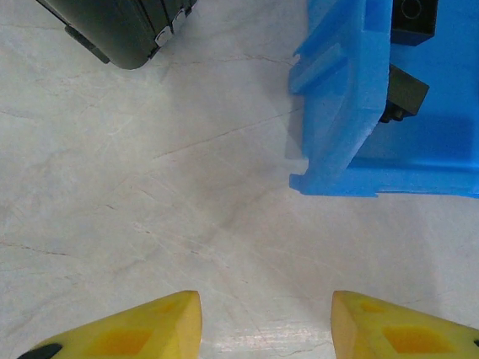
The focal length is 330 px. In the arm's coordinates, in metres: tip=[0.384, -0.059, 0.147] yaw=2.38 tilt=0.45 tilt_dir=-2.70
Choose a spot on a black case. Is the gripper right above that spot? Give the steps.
Black case: pixel (122, 20)
Spot straight below the gripper: (231, 230)
Error right in the image ≈ -0.048 m
Error up in the image ≈ 0.099 m
Image right, in the arm's axes = (cos(yaw), sin(yaw)) = (cos(2.38), sin(2.38)) = (-0.724, 0.690)
Image up, in the arm's axes = (-sin(yaw), cos(yaw)) = (-0.690, -0.724)
Move = error right × image right + error up × image up = -0.048 × (-0.724, 0.690) + 0.099 × (-0.690, -0.724) = (-0.034, -0.105) m
Goal = tip + move = (0.384, -0.059) + (-0.034, -0.105) = (0.350, -0.164) m
Length of the move = √((-0.034)² + (-0.105)²) = 0.110 m
Lined up (within 0.02 m)? 0.110 ≥ 0.02, so no
